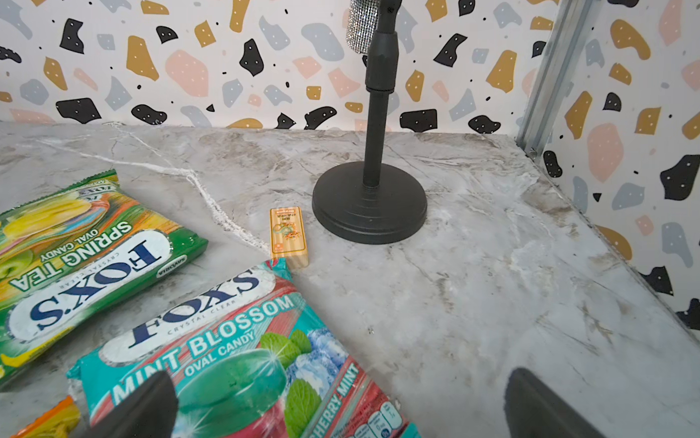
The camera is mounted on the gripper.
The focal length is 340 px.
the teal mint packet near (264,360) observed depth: 18.2 centimeters
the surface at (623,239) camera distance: 37.5 centimeters
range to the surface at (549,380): 21.8 centimeters
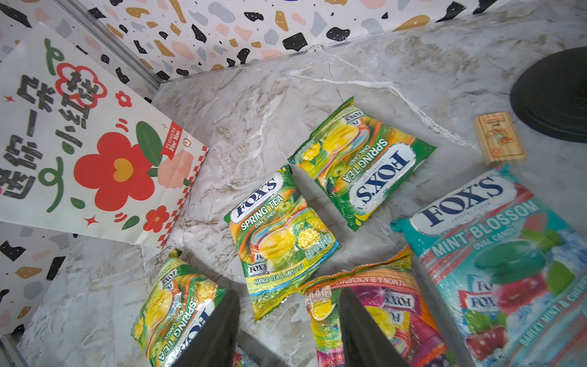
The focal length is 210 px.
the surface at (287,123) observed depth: 39.0 centimeters
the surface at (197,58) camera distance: 59.3 centimeters
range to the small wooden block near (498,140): 23.1 centimeters
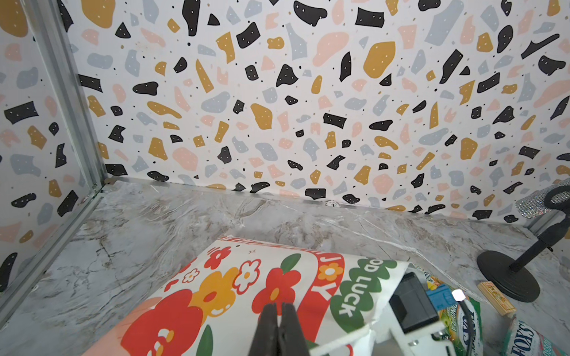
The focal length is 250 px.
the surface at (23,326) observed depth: 32.3 centimeters
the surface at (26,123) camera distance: 40.0 centimeters
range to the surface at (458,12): 44.4 centimeters
